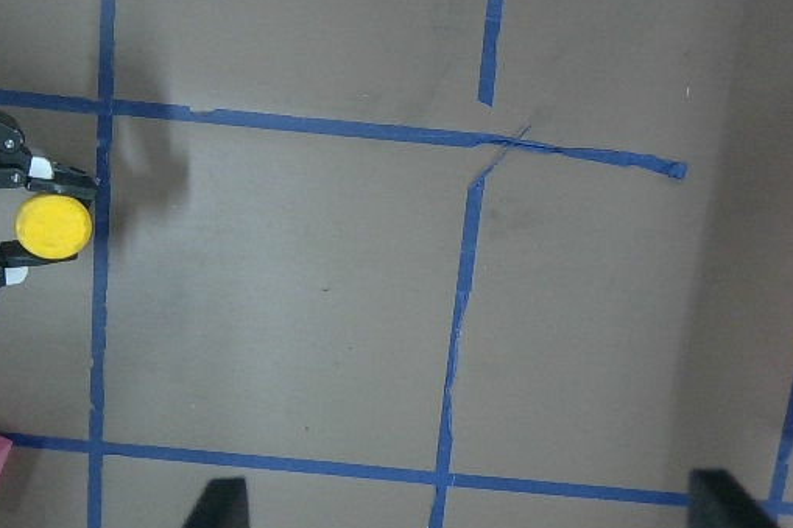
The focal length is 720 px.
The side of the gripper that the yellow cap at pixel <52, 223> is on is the left.
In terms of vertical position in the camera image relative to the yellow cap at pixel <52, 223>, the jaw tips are further down.
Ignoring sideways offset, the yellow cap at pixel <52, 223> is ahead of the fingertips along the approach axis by 24 centimeters.
